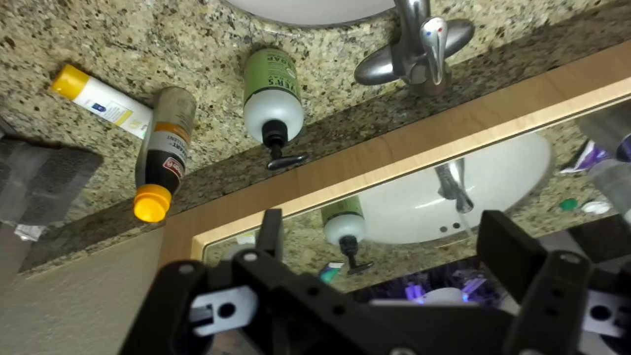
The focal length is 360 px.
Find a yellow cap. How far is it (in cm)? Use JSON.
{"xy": [152, 200], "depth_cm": 35.3}
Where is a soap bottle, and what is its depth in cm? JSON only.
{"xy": [272, 105], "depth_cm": 37.1}
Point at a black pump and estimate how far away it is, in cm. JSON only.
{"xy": [274, 127], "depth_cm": 36.9}
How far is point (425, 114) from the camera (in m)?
0.460
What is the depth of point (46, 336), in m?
0.497
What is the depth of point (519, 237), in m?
0.131
